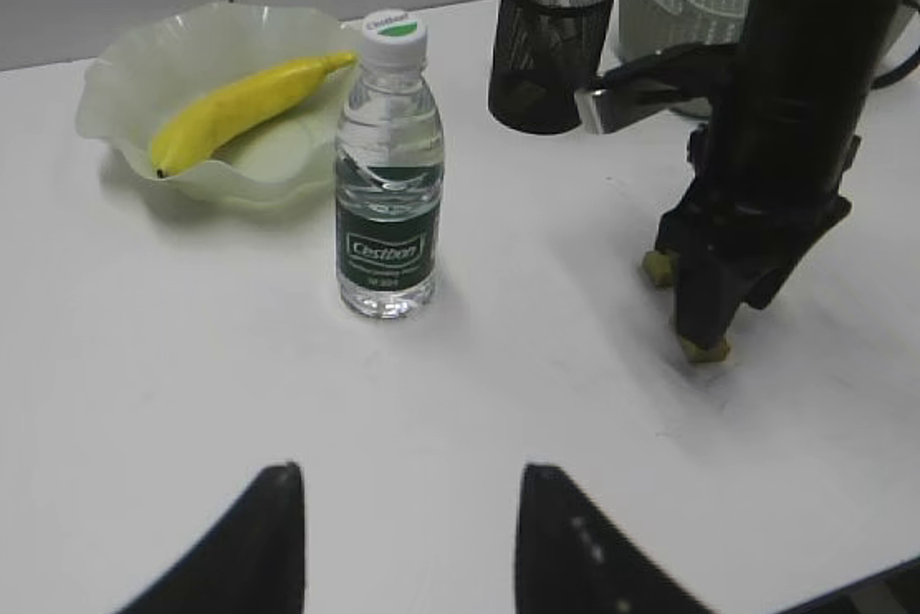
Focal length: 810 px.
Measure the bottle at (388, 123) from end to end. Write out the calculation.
Actual span ≈ 16.6 cm
Opposite edges: (388, 10), (388, 316)
Span in pixels = 316 - 10 = 306 px
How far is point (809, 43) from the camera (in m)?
0.327
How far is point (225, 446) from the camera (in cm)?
41.1
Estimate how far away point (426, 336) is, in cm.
46.4
